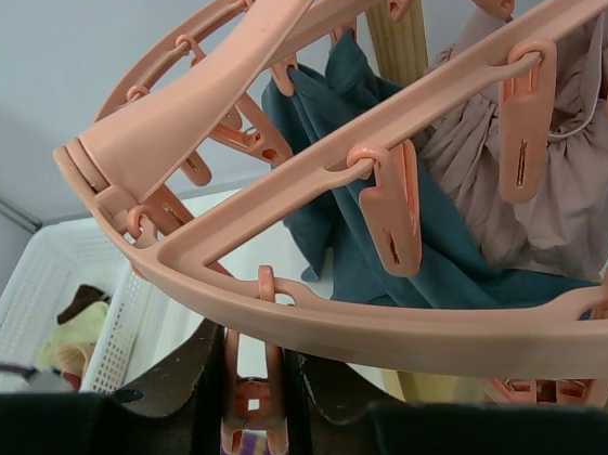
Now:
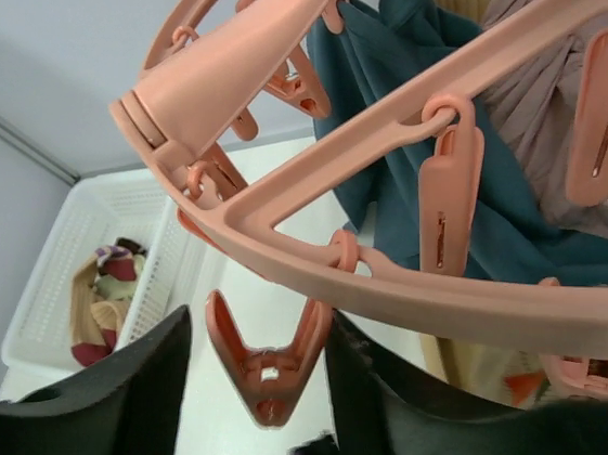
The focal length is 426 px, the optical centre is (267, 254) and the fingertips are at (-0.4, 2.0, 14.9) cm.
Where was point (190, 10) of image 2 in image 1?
[145, 72]
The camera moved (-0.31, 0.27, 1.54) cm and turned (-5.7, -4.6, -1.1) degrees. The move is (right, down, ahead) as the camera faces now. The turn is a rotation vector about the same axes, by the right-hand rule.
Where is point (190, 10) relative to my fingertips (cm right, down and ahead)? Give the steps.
Same point in image 1: (145, 72)
Lens distortion: too large to triangulate
Depth ~ 19.7 cm
Right of the camera ~ -3.6 cm
Down from the camera ~ -11.5 cm
Offset = (right, down, depth) - fingertips = (-3.6, -11.5, 19.7) - (-0.4, 2.0, 14.9) = (-3.2, -13.5, 4.8) cm
Would the fingertips close on that exact spot? no
